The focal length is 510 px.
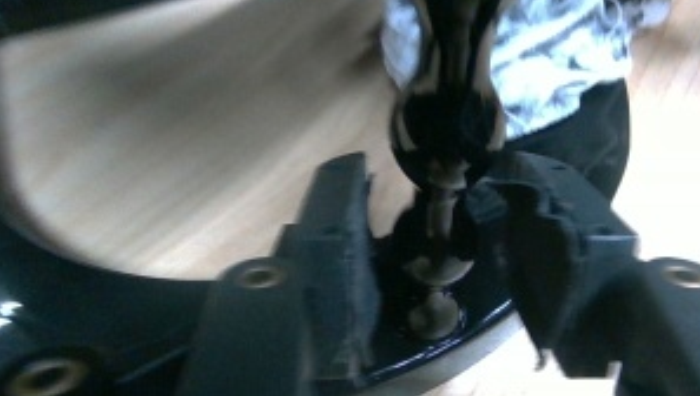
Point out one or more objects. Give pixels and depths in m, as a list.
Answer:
- black beaded post [448, 126]: 0.084 m

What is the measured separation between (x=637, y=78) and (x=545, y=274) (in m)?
0.143

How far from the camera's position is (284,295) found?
7.0 cm

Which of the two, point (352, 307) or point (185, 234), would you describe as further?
point (185, 234)

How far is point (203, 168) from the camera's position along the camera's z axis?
171 millimetres

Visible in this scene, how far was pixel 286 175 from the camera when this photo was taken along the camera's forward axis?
0.547 feet

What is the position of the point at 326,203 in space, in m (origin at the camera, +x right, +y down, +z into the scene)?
(-0.004, 0.001, 0.091)

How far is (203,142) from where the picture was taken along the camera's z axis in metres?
0.177

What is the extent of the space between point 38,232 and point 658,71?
220 millimetres

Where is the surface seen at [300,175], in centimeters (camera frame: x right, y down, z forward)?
(-1.5, -0.7, 16.6)

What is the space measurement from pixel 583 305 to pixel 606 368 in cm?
1.1

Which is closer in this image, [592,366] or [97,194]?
[592,366]

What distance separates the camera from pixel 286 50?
0.205m

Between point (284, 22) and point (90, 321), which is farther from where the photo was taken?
point (284, 22)

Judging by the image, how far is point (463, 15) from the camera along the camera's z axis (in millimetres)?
73

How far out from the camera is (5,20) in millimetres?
212

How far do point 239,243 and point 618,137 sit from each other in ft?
0.410

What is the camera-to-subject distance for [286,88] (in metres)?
0.192
